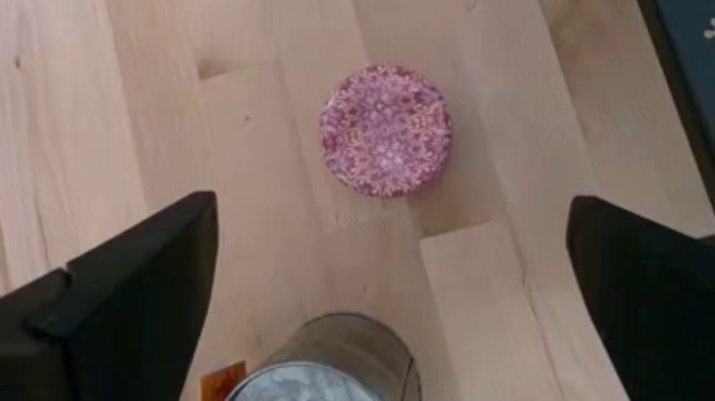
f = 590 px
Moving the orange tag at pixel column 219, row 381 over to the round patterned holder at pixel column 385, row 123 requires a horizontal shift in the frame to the right.
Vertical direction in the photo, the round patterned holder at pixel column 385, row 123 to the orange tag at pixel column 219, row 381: down.
